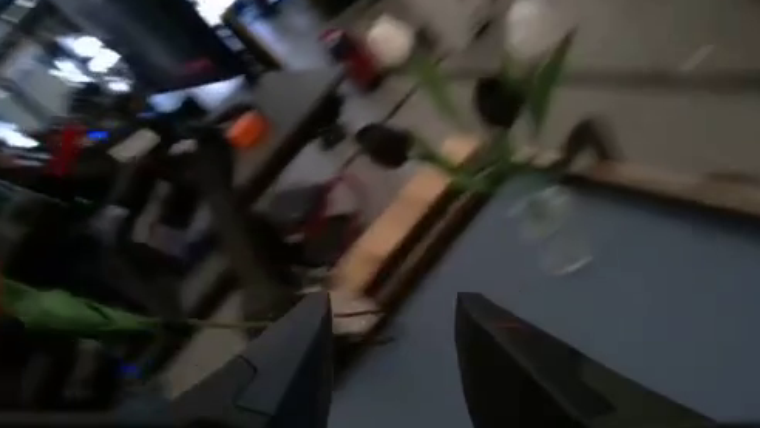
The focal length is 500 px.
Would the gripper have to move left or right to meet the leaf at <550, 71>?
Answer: From what I can see, right.
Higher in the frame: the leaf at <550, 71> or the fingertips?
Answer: In the frame, the leaf at <550, 71> appears higher than the fingertips.
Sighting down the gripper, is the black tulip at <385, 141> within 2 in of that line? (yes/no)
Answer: Yes.
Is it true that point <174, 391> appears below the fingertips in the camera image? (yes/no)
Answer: Yes.
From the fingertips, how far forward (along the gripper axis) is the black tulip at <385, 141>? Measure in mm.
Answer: Approx. 296 mm.
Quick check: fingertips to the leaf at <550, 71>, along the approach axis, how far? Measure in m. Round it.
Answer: Estimated 0.32 m.
